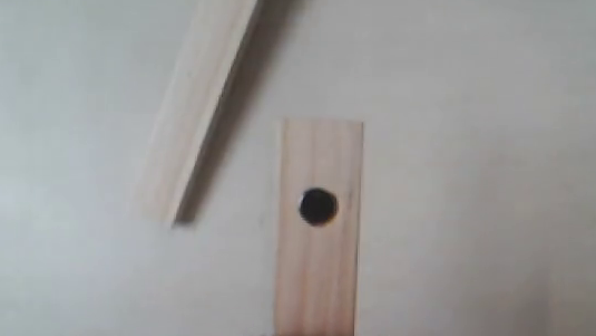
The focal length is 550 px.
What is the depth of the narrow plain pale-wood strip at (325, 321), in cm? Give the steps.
Actual size ≈ 1.5 cm
Opposite edges: (275, 320), (353, 323)
Size in pixels = √((353 − 275)² + (323 − 320)²) = 78 px
Distance from the camera = focal length × actual size ÷ size in pixels = 550 × 1.5 ÷ 78 = 10.6 cm
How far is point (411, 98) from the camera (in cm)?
17.4
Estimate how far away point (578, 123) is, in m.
0.17
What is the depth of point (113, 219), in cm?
19.5
